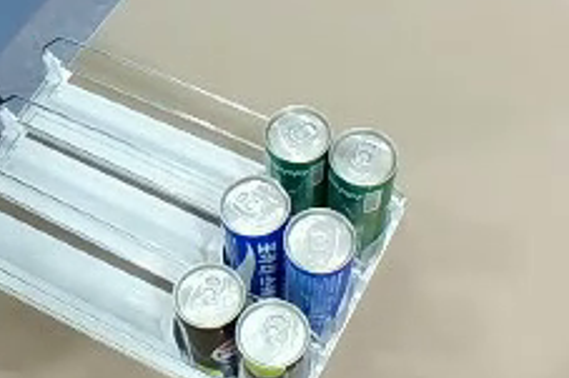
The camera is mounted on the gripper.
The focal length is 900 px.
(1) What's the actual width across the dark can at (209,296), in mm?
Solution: 45 mm, roughly.
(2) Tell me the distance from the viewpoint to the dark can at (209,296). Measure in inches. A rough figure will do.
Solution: The dark can at (209,296) sits about 25 in away.
